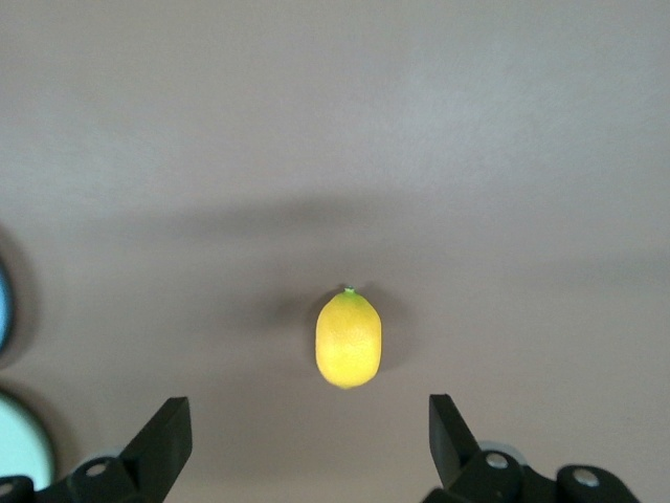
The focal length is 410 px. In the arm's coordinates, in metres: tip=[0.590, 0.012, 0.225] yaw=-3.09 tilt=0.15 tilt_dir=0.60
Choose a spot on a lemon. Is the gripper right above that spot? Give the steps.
Lemon: pixel (348, 324)
Where the gripper would land: (353, 269)
Error right in the image ≈ -0.002 m
Error up in the image ≈ -0.037 m
Image right, in the arm's axes = (cos(yaw), sin(yaw)) = (cos(-3.09), sin(-3.09)) = (-0.999, -0.052)
Image up, in the arm's axes = (-sin(yaw), cos(yaw)) = (0.052, -0.999)
Move = error right · image right + error up · image up = -0.002 · (-0.999, -0.052) + (-0.037) · (0.052, -0.999) = (0.000, 0.037) m
Target = tip + move = (0.590, 0.012) + (0.000, 0.037) = (0.590, 0.049) m
Length of the move = √(0.000² + 0.037²) = 0.037 m
Lined up (within 0.02 m)? 0.037 ≥ 0.02, so no
